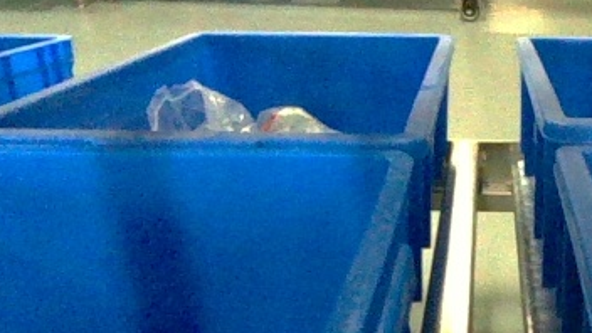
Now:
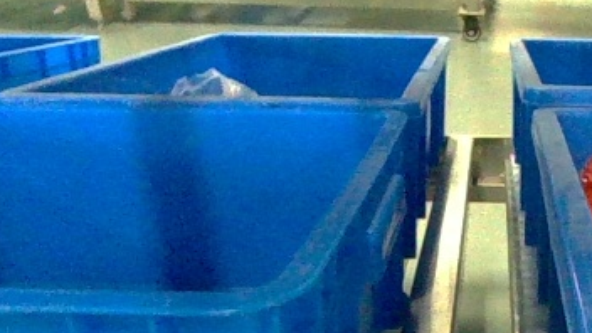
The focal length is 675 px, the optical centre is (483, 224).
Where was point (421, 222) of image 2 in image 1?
[426, 254]
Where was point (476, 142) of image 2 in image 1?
[481, 147]
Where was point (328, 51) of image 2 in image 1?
[322, 52]
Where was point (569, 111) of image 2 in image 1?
out of view
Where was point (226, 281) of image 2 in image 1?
out of view
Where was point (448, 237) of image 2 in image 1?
[456, 275]
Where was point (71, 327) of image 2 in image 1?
out of view
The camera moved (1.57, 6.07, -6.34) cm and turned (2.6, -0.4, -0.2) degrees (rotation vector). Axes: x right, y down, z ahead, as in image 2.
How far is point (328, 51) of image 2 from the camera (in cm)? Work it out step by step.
In image 1: (322, 52)
Lens distortion: small
Without the rotation = (322, 52) rotated by (-2.6, 0.4, 0.2) degrees = (329, 84)
Shift in y = 84 - 51 = 33 px
Pixels from centre = 84 - 224 = -140 px
Depth = (focal length × move down - pixels from centre × move ahead) / shift = (675 × 6.07 - (-140) × (-6.34)) / 33 = (4097.25 - 887.6) / 33 = 3209.65 / 33 = 97.3 cm
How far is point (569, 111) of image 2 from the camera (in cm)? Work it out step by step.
In image 1: out of view, so can't triangulate
Estimated depth ≈ 54.2 cm
